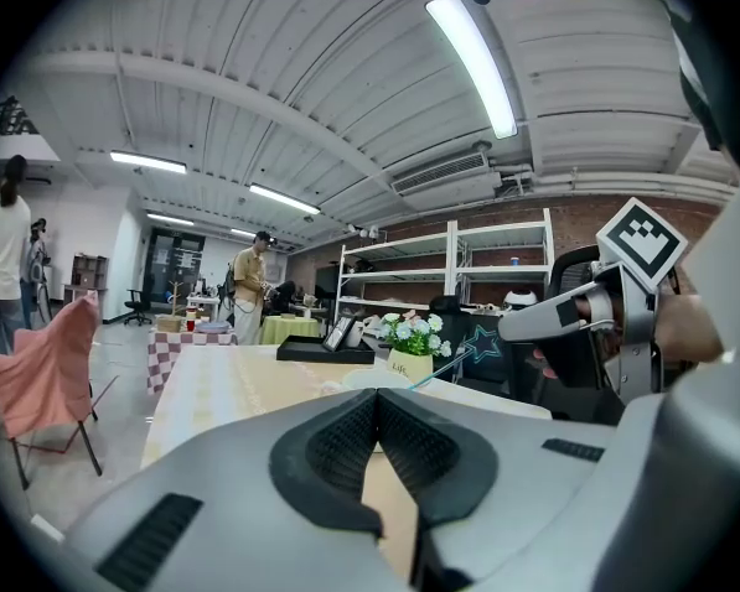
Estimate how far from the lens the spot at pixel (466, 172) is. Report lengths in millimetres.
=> I'd estimate 1797 millimetres.
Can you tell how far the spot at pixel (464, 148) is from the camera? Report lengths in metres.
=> 1.706 metres, roughly.
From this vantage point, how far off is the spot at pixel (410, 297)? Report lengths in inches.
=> It's 114.0 inches away.
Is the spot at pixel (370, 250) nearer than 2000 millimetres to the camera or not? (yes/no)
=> no
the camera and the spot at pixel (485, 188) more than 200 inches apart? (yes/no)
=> no
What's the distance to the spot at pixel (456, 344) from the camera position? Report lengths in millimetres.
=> About 1436 millimetres from the camera.
